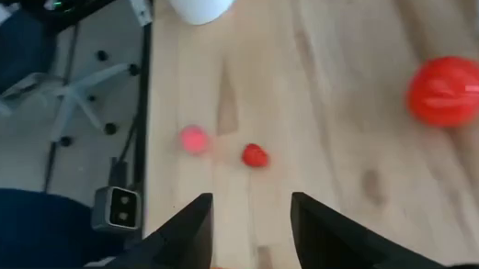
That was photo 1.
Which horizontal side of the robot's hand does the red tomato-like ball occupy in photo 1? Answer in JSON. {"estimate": "right"}
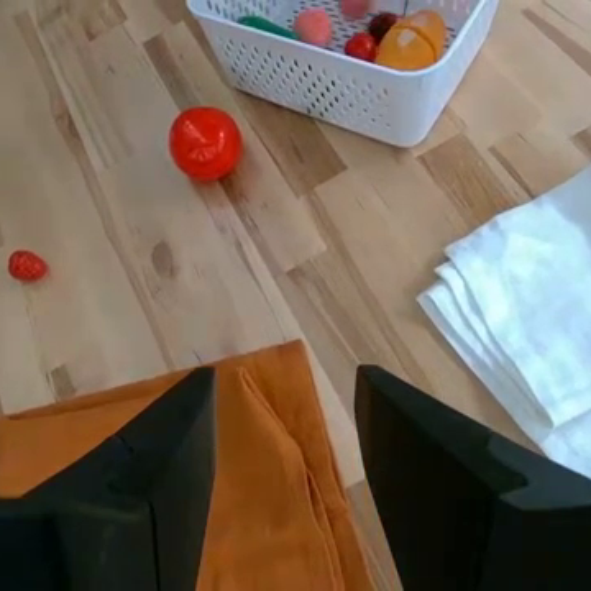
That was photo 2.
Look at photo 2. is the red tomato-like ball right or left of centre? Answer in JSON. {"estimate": "left"}
